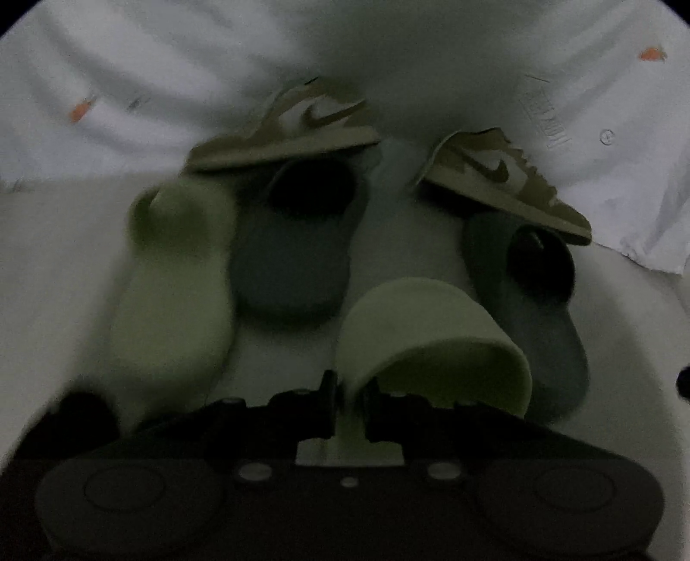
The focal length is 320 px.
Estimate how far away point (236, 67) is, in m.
0.313
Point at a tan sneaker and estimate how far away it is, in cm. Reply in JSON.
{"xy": [480, 166], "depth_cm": 34.3}
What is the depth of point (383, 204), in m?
0.390
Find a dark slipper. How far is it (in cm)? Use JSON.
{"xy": [291, 263], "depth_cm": 25.1}
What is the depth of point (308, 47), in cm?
29.9
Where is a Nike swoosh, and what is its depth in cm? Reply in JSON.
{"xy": [310, 121], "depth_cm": 32.2}
